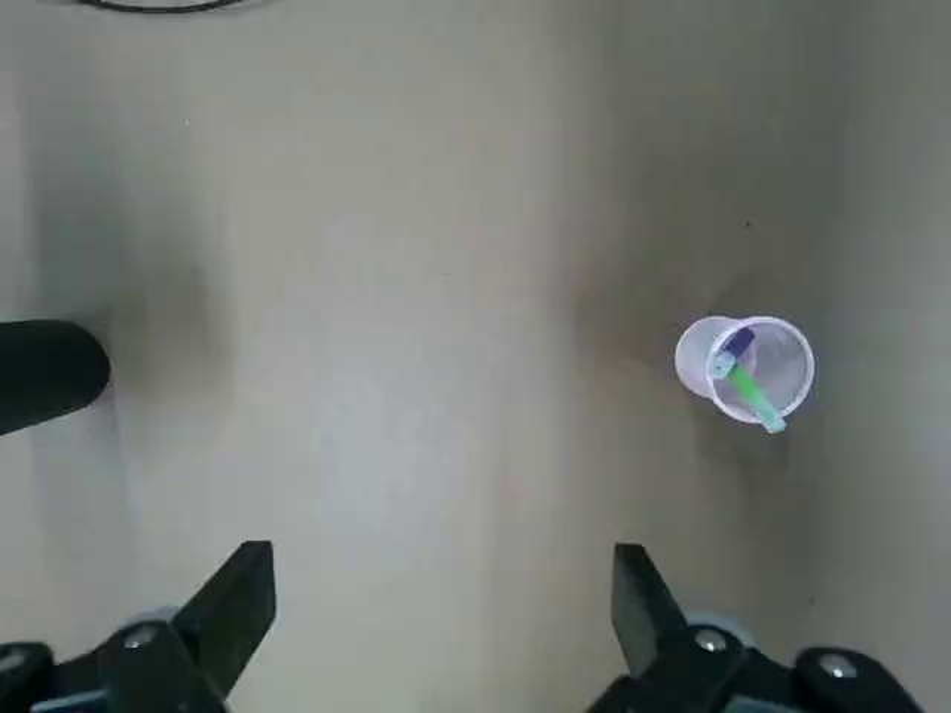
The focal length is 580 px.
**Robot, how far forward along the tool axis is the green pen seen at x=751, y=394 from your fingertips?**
334 millimeters.

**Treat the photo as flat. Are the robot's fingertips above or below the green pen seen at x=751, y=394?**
Below.

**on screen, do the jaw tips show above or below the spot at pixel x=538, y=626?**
Above.

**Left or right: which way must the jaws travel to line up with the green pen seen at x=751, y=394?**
Right.

